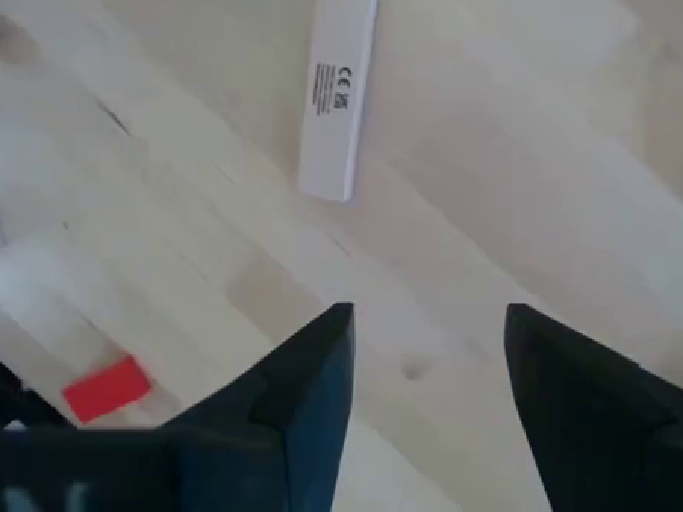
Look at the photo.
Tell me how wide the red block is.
2.9 cm
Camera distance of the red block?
35.8 cm
